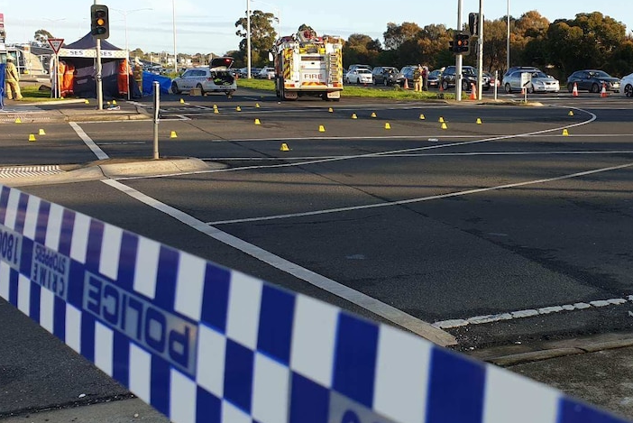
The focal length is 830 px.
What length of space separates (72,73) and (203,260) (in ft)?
135

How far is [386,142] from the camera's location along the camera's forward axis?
19.1m

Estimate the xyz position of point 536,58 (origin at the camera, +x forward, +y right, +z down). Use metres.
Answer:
(71.94, 19.22, -13.42)

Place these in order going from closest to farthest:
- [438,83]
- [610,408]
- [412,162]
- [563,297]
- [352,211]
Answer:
[610,408], [563,297], [352,211], [412,162], [438,83]

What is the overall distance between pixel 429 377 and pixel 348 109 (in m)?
30.3

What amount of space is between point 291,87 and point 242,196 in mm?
26314

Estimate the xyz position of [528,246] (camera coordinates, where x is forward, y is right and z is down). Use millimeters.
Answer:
(8645, 2224, 368)

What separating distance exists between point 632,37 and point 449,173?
5885 cm

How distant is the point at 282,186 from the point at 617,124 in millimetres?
14515

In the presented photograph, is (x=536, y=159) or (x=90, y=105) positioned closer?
(x=536, y=159)

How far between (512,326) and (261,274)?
238cm

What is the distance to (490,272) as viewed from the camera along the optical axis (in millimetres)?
7570

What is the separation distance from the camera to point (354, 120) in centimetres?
2590

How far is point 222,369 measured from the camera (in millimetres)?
2592

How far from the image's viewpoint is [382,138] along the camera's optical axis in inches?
792

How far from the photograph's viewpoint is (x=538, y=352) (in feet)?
17.7

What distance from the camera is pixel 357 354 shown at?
2.06 metres

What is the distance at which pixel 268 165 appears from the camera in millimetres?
15241

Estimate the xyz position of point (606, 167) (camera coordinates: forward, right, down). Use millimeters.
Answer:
(14850, 5232, -797)

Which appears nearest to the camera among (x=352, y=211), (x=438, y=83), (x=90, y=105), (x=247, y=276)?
(x=247, y=276)

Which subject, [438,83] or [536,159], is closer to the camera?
[536,159]

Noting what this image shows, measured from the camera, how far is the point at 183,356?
2805 millimetres

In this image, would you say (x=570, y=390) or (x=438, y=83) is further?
(x=438, y=83)
